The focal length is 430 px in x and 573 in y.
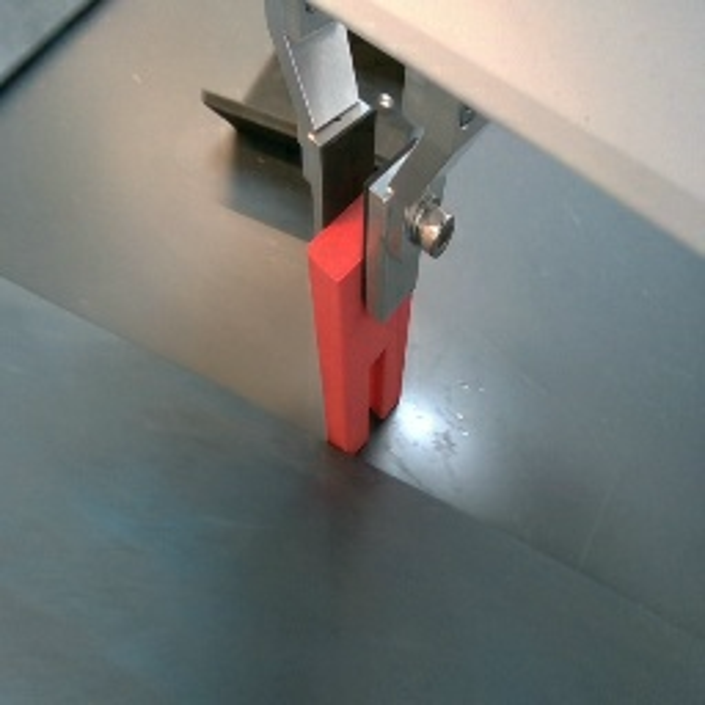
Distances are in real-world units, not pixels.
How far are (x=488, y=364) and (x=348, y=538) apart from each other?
4.72 inches

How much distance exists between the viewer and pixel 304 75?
123 mm

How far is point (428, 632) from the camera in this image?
0.430 feet

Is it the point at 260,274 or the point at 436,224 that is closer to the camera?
the point at 436,224

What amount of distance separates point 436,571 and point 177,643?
0.09m

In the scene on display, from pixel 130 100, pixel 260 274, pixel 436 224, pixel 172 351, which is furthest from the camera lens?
pixel 130 100

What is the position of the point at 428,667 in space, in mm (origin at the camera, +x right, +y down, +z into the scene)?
(24, 67, 121)

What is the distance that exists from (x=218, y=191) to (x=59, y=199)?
0.341 feet

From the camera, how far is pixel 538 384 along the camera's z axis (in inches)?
9.05

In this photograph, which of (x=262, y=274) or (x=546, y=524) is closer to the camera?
(x=546, y=524)

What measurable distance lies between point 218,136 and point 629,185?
0.29 metres

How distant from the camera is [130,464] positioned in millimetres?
149

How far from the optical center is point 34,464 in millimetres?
135

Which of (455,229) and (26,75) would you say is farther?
(26,75)

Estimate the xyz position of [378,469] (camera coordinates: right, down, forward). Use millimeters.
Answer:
(16, 42, 205)

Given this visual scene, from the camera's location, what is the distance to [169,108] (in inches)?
12.38

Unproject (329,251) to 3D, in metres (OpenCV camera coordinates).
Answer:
(-0.005, -0.025, 0.141)

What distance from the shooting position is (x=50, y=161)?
0.29 meters

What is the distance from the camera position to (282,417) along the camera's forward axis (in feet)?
0.72

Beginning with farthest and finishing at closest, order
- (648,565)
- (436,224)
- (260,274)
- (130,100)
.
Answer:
(130,100)
(260,274)
(648,565)
(436,224)

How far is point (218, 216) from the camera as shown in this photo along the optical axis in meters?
0.27

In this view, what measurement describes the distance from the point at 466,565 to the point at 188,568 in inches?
3.99

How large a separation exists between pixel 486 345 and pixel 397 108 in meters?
0.15
